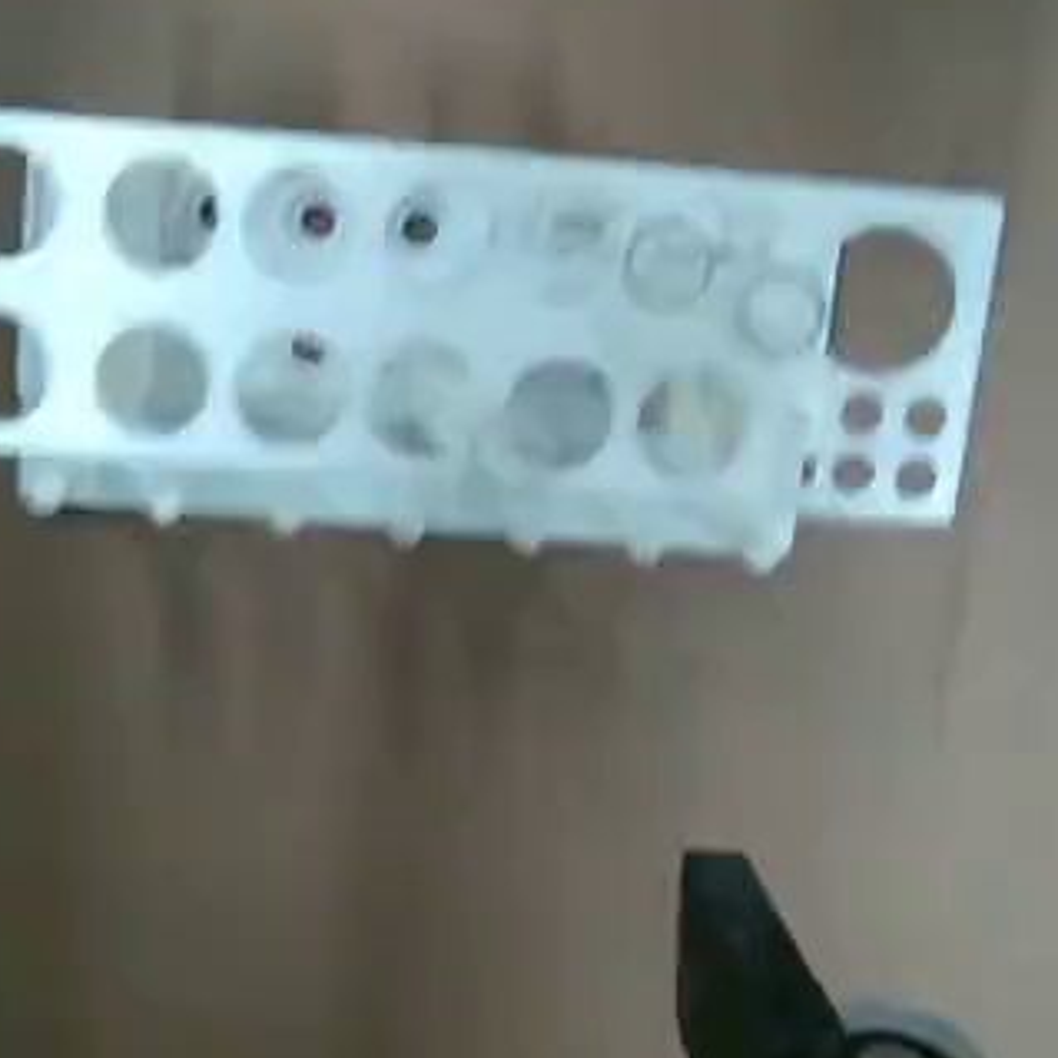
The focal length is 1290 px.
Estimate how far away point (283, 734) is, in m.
0.381
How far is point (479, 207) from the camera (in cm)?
26.2
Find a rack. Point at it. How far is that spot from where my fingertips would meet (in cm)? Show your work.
Where the fingertips would meet: pixel (309, 870), depth ~ 15.6 cm
Rack: pixel (439, 333), depth ~ 26.3 cm
Forward = object depth - fingertip depth = 26.3 - 15.6 = 10.7 cm
Right of the fingertips ~ 2.1 cm
Down from the fingertips ~ -7.5 cm
Total distance = sqrt(forward**2 + right**2 + down**2) = sqrt(10.7**2 + 2.1**2 + (-7.5)**2) = 13.2 cm
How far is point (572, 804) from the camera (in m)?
0.385
